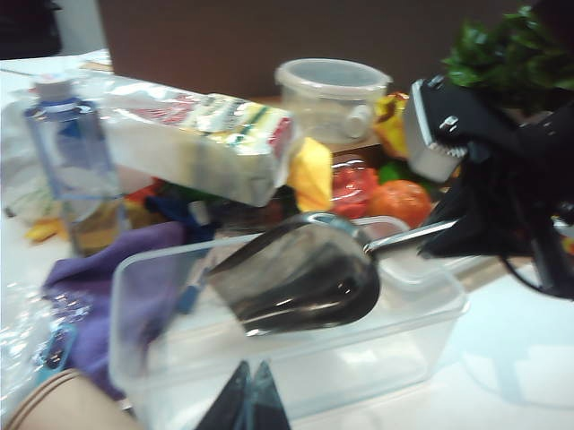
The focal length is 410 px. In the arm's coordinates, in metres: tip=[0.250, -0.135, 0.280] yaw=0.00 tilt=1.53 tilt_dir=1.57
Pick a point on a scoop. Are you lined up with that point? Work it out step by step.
Scoop: at (296, 279)
Spot straight below the gripper: below the image
Offset right in the image ≈ 0.015 m
Offset up in the image ≈ 0.226 m
Image right, in the arm's axes = (cos(yaw), sin(yaw)) = (cos(0.00), sin(0.00)) = (1.000, 0.000)
Image up, in the arm's axes = (-sin(yaw), cos(yaw)) = (0.000, 1.000)
Move = offset right × image right + offset up × image up = 0.015 × (1.000, 0.000) + 0.226 × (0.000, 1.000) = (0.015, 0.226) m
Goal = tip + move = (0.250, -0.135) + (0.015, 0.226) = (0.265, 0.091) m
Length of the move = √(0.015² + 0.226²) = 0.226 m
Lined up (within 0.02 m)? 0.226 ≥ 0.02, so no
